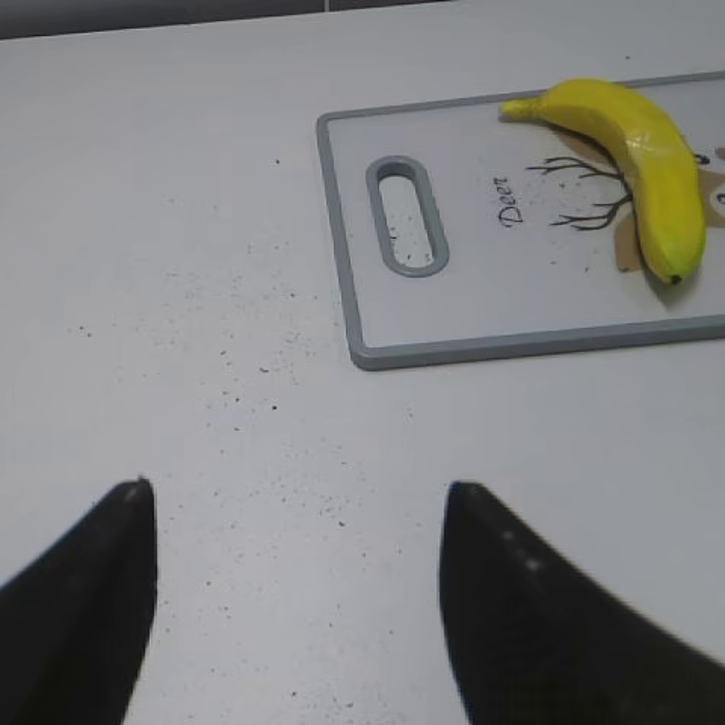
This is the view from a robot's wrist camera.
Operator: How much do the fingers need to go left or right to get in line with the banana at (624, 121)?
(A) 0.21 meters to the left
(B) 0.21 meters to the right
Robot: (B)
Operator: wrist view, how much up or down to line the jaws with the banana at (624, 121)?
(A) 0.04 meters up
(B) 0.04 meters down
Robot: (A)
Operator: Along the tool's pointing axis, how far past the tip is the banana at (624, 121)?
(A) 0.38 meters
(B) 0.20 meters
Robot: (A)
